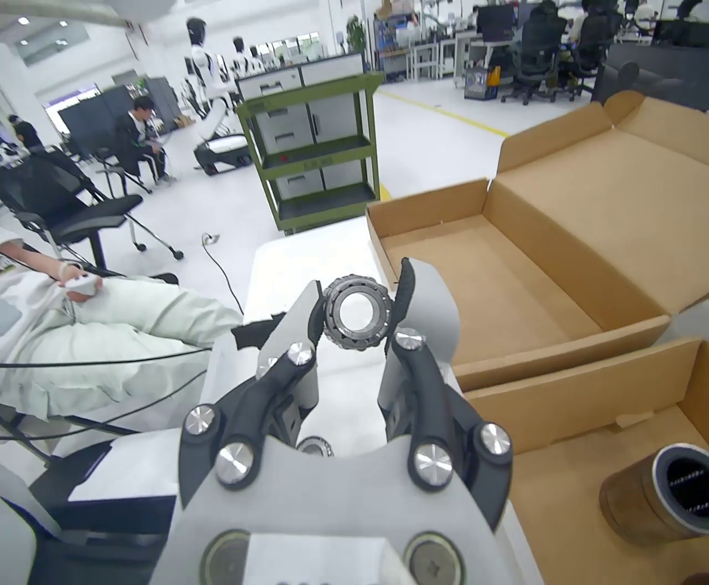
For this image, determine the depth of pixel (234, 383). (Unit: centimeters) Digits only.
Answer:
25.1
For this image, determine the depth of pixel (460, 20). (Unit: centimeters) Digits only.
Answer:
408.3
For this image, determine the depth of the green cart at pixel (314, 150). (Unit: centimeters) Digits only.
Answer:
150.6
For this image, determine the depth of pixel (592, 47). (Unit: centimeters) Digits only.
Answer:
240.4
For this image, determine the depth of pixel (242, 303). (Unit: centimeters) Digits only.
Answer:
133.9
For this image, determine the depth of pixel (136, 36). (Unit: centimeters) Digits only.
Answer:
446.9
